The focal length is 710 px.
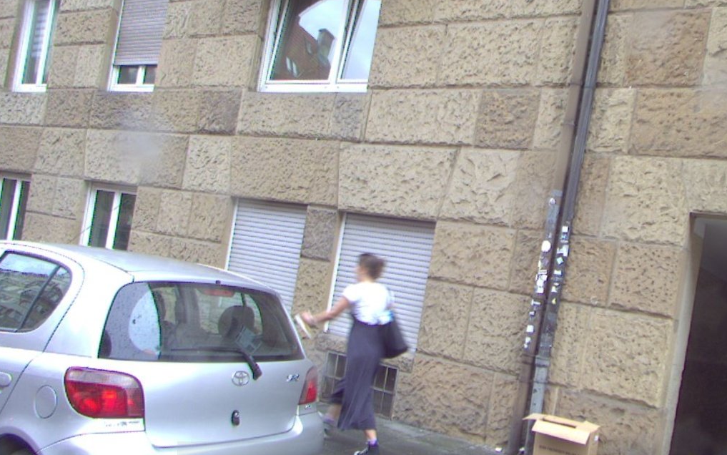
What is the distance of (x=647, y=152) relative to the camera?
244 inches

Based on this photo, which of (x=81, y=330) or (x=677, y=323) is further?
(x=677, y=323)

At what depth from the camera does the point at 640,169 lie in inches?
243

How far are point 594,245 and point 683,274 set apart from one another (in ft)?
2.77

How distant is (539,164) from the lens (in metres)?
6.89

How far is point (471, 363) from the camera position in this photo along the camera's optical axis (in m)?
7.00

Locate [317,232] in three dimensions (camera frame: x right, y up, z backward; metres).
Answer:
(-0.52, -0.07, -8.62)

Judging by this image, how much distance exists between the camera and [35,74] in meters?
14.4

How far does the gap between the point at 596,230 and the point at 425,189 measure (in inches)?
80.3

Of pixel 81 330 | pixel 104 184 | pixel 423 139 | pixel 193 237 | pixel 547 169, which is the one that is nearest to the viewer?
pixel 81 330

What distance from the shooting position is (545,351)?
20.9 ft

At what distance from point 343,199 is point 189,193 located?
2.85 metres

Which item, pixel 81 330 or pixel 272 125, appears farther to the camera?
pixel 272 125

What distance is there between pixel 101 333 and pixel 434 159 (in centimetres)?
483

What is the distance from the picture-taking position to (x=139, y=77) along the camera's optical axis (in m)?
11.8

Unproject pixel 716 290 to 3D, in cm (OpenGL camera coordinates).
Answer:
(504, -83, -944)

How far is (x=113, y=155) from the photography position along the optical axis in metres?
11.5

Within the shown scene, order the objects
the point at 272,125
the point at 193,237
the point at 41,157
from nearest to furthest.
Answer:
the point at 272,125
the point at 193,237
the point at 41,157

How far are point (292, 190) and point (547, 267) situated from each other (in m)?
3.68

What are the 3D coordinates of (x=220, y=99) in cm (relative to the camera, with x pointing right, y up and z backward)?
(-185, 161, -1005)

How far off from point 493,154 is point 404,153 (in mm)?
1142

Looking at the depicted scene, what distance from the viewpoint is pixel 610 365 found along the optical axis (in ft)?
20.0

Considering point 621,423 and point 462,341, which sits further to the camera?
point 462,341
